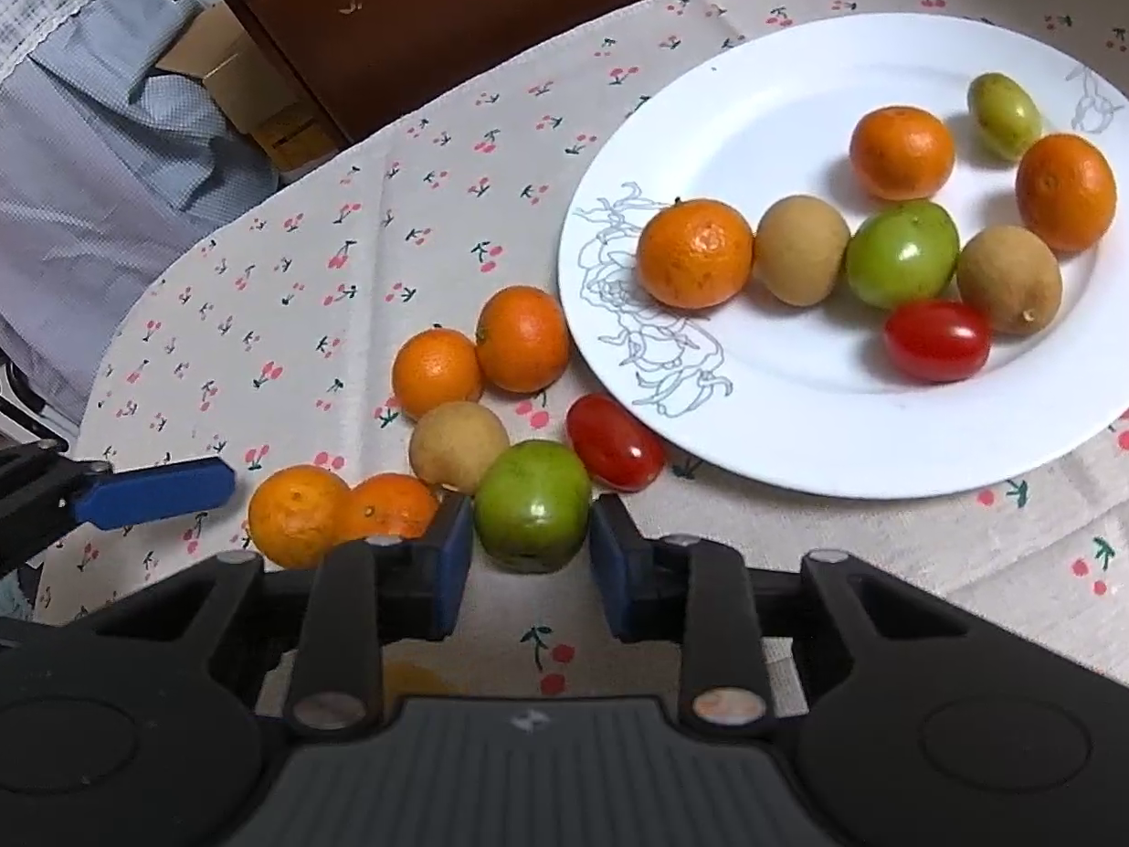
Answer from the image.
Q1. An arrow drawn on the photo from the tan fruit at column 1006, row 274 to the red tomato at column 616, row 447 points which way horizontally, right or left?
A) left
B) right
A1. A) left

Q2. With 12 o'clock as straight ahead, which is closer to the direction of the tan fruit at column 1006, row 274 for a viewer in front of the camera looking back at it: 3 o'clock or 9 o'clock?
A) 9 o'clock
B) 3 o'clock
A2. A) 9 o'clock

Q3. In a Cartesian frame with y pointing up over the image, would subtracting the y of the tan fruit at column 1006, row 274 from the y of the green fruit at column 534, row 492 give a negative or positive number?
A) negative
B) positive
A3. A) negative

